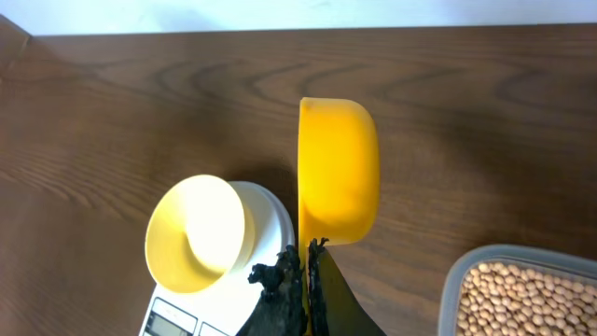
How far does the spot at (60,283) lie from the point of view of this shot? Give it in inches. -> approximately 17.3 in
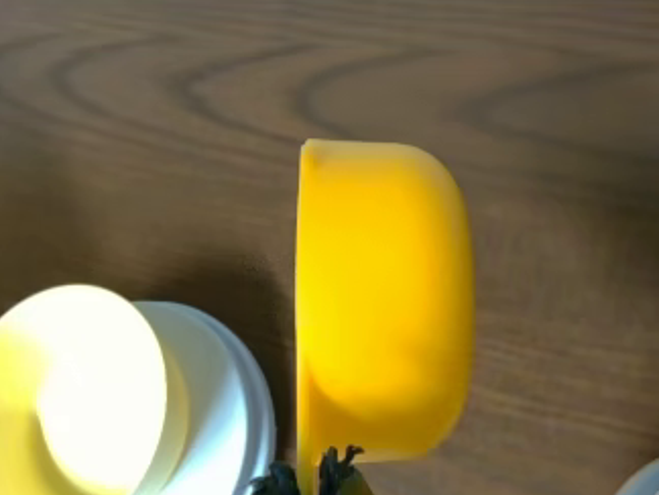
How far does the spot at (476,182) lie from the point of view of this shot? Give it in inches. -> approximately 14.7 in
